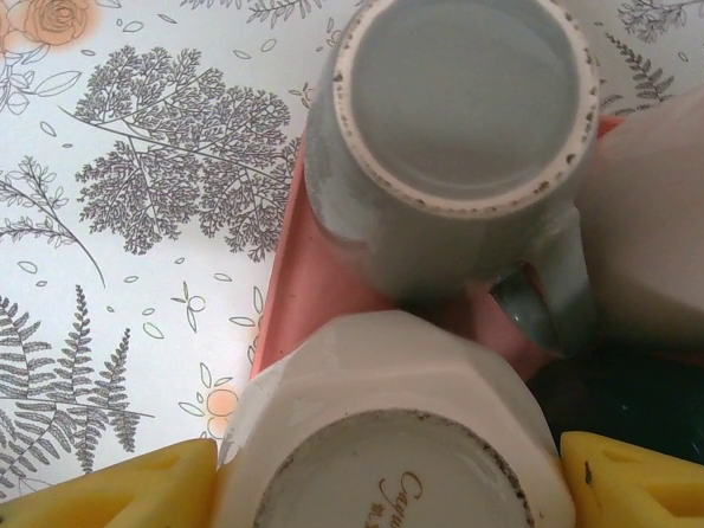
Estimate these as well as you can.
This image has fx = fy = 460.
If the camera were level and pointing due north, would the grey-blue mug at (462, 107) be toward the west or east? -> east
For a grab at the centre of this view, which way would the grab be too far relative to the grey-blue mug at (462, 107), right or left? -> left
